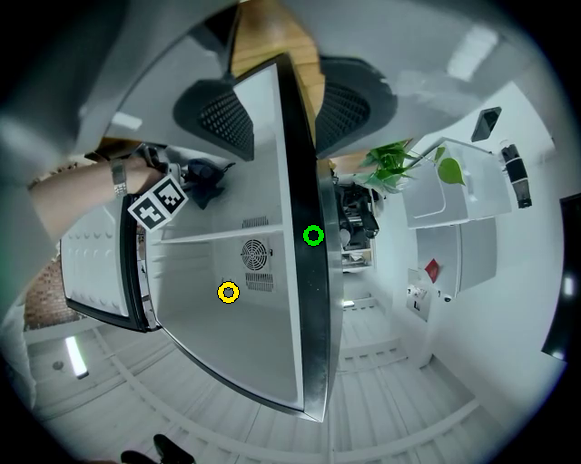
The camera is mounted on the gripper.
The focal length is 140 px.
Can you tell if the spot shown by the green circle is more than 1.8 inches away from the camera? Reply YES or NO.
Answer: YES
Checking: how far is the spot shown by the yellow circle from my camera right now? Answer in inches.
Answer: 15.5 inches
